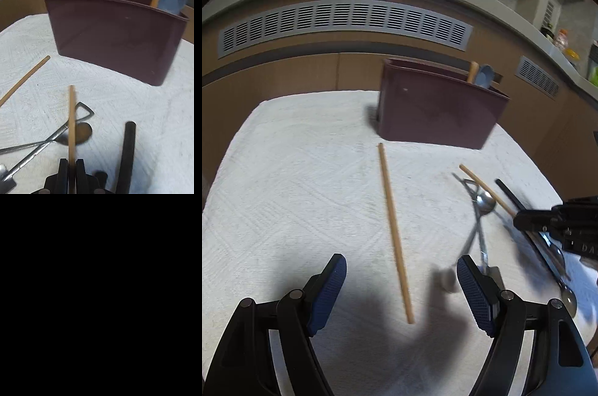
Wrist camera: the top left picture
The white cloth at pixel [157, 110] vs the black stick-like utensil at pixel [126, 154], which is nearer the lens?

the black stick-like utensil

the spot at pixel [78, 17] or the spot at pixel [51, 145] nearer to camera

the spot at pixel [51, 145]

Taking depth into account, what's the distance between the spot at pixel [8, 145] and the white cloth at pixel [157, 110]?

179 millimeters

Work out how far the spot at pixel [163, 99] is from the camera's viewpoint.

184 millimeters

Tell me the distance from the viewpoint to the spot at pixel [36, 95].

184 millimeters

